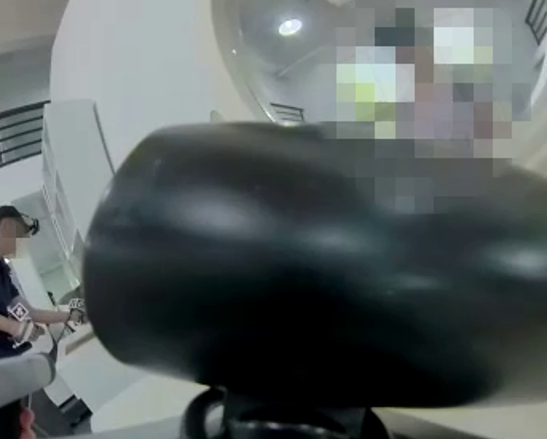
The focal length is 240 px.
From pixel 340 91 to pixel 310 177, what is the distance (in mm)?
329

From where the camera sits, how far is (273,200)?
5.7 centimetres

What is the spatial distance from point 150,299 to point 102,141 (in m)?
1.382

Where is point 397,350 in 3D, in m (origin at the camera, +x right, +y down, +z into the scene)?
(0.029, 0.030, 0.047)

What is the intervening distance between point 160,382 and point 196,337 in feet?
1.465

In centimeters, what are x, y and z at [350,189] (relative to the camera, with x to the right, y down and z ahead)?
(1.8, -0.7, 5.6)

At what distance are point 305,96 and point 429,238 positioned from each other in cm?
36.4

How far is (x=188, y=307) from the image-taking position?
56 mm

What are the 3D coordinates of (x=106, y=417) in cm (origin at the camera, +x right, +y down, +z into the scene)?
(-30.8, 32.0, 28.9)

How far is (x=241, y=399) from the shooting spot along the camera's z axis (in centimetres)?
6.2

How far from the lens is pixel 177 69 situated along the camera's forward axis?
21.81 inches

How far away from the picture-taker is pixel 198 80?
515mm

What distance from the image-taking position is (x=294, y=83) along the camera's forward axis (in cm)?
36.5

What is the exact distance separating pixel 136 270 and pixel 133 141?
3.200 feet

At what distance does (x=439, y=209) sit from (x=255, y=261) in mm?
45

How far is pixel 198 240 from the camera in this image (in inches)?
2.22

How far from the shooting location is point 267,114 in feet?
1.293

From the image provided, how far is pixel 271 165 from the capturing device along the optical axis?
0.200ft
